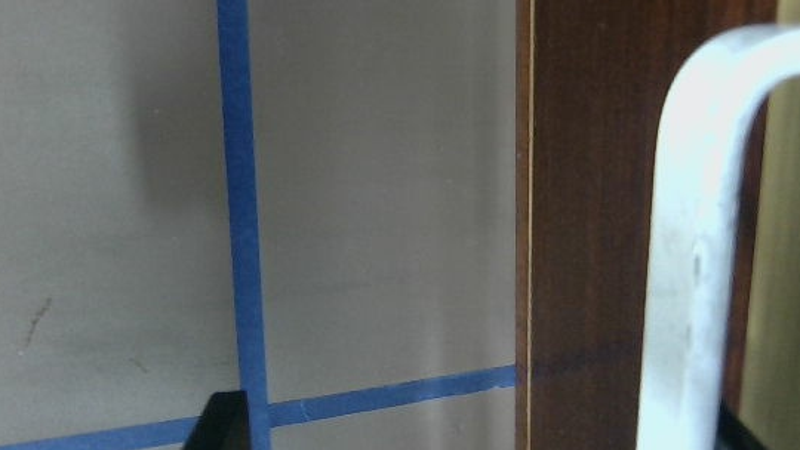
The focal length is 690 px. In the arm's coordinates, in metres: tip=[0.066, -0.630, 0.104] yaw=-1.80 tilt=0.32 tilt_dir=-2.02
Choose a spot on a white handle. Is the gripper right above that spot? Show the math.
White handle: at (719, 88)
Going straight down, the gripper lands at: (345, 260)
Gap right in the picture ≈ 0.047 m
Gap up in the picture ≈ 0.073 m
Picture right, in the arm's axes = (cos(yaw), sin(yaw)) = (cos(-1.80), sin(-1.80)) = (-0.227, -0.974)
Picture up, in the arm's axes = (-sin(yaw), cos(yaw)) = (0.974, -0.227)
Move = gap right * picture right + gap up * picture up = 0.047 * (-0.227, -0.974) + 0.073 * (0.974, -0.227) = (0.060, -0.062) m
Target = tip + move = (0.066, -0.630) + (0.060, -0.062) = (0.126, -0.692) m
Distance to move = sqrt(0.060^2 + (-0.062)^2) = 0.086 m
Lined up (within 0.02 m)? 0.086 >= 0.02, so no
